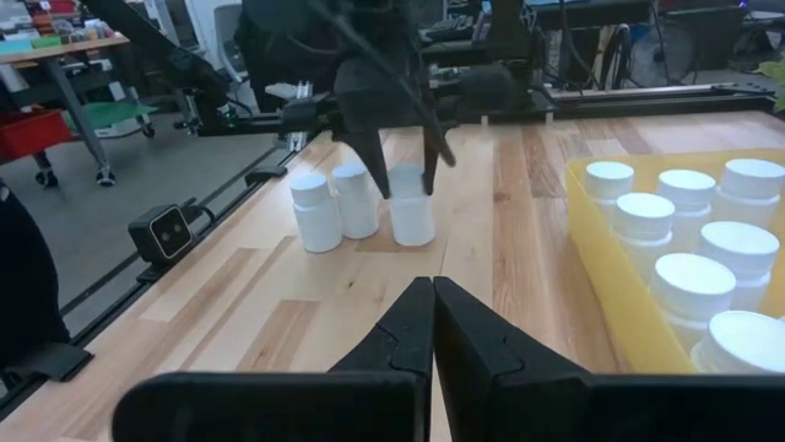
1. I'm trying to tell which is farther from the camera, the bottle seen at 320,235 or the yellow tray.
the bottle
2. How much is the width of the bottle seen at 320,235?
about 4.0 cm
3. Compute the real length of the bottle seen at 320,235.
about 7.6 cm
